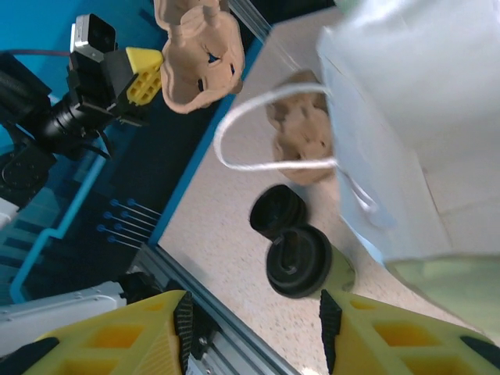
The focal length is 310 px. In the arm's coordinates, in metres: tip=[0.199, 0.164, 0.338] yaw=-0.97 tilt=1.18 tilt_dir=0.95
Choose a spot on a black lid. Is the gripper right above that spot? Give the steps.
Black lid: pixel (299, 255)
Spot straight below the gripper: (471, 366)
Gap right in the picture ~ -0.112 m
Gap up in the picture ~ 0.111 m
Picture right, in the arm's axes = (cos(yaw), sin(yaw)) = (cos(-0.97), sin(-0.97)) = (0.565, -0.825)
Picture up, in the arm's axes = (-sin(yaw), cos(yaw)) = (0.825, 0.565)
Move = gap right * picture right + gap up * picture up = -0.112 * (0.565, -0.825) + 0.111 * (0.825, 0.565) = (0.028, 0.155) m
New position = tip + move = (0.199, 0.164) + (0.028, 0.155) = (0.227, 0.319) m
Length of the move = sqrt(0.028**2 + 0.155**2) = 0.158 m
Lined up (within 0.02 m)? 0.158 >= 0.02, so no
